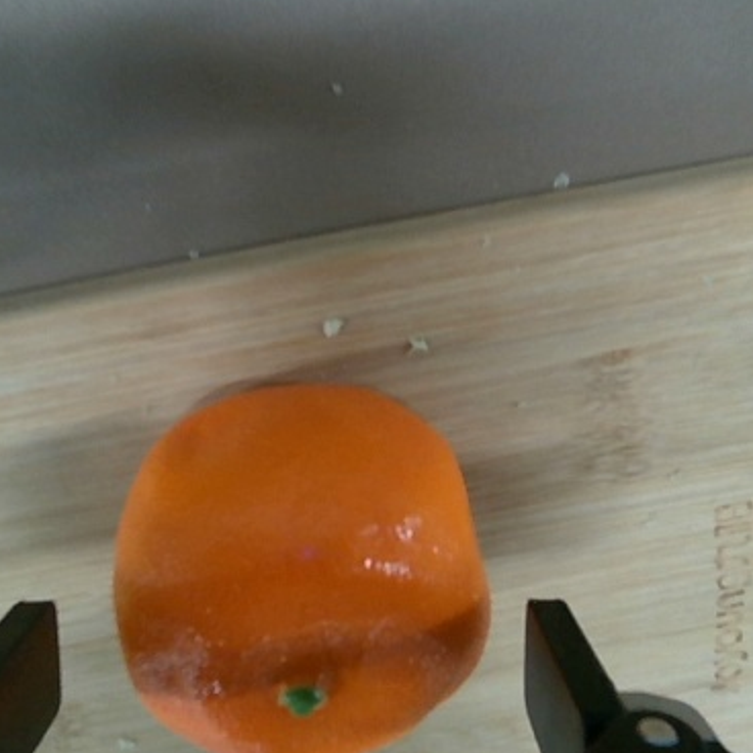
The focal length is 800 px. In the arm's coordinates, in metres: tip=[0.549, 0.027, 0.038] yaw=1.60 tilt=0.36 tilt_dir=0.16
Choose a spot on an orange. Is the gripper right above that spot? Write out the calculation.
Orange: pixel (303, 584)
Spot straight below the gripper: (294, 617)
Offset right in the image: about 0.003 m
Offset up in the image: about 0.029 m
Image right, in the arm's axes = (cos(yaw), sin(yaw)) = (cos(1.60), sin(1.60)) = (-0.029, 1.000)
Image up, in the arm's axes = (-sin(yaw), cos(yaw)) = (-1.000, -0.029)
Move = offset right * image right + offset up * image up = 0.003 * (-0.029, 1.000) + 0.029 * (-1.000, -0.029) = (-0.029, 0.002) m
Target = tip + move = (0.549, 0.027) + (-0.029, 0.002) = (0.520, 0.029) m
Distance to move = sqrt((-0.029)^2 + 0.002^2) = 0.029 m
Lined up (within 0.02 m)? 0.029 >= 0.02, so no
